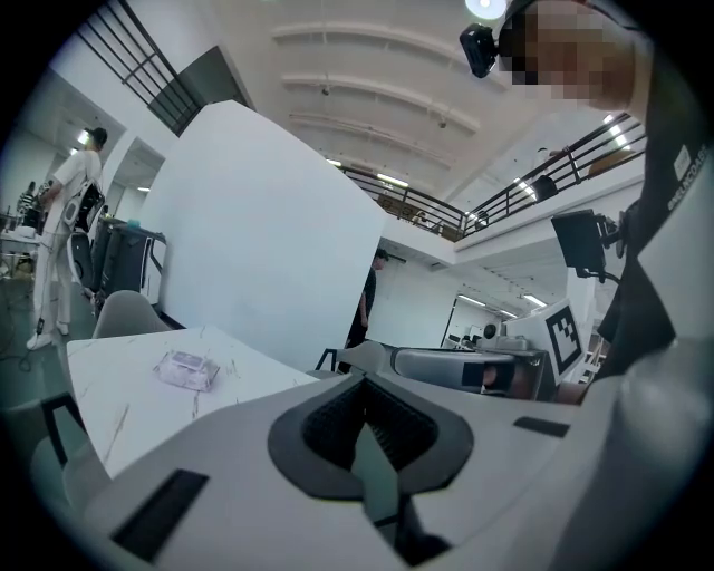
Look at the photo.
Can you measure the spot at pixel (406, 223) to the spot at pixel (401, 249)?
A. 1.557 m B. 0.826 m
B
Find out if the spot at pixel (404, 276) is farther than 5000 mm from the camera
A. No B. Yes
A
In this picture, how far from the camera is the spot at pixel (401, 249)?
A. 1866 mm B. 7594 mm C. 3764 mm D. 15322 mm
C
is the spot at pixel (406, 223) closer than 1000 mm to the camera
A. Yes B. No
B
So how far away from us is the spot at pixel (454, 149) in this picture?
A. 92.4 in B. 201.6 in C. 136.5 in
C
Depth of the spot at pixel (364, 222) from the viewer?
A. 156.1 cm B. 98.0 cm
A
